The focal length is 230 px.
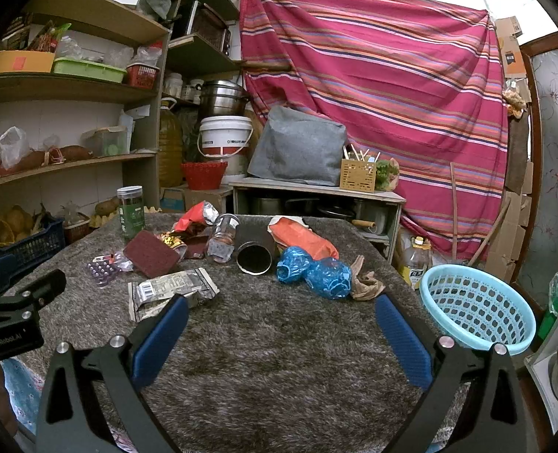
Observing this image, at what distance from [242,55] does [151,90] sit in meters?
0.738

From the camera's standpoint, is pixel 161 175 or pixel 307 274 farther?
pixel 161 175

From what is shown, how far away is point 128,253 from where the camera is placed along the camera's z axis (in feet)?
0.994

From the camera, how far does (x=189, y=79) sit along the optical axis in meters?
1.189

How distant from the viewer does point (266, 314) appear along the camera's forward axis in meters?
0.257

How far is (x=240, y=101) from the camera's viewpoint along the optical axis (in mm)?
1122

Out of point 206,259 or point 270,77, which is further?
point 270,77

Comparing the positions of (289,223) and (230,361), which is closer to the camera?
(230,361)

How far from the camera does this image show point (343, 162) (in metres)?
0.904

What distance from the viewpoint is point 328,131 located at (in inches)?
36.48

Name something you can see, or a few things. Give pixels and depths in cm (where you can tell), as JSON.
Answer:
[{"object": "crumpled silver wrapper", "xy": [170, 288], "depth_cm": 27.6}, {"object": "orange wrapper", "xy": [302, 238], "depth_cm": 41.8}, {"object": "light blue basket", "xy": [475, 306]}, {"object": "clear blister tray", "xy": [102, 271]}, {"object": "red foil packet", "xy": [197, 214], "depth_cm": 39.9}, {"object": "brown rag", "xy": [367, 278], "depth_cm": 28.0}]

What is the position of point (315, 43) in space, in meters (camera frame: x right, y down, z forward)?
(0.215, -1.092, 1.013)

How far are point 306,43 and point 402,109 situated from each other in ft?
2.262

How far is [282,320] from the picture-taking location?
0.820ft

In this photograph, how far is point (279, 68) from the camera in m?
1.130

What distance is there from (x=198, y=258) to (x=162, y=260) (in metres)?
0.081

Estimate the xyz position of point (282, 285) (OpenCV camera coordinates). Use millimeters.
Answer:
(5, 86, 326)

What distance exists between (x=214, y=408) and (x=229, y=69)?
159.5cm
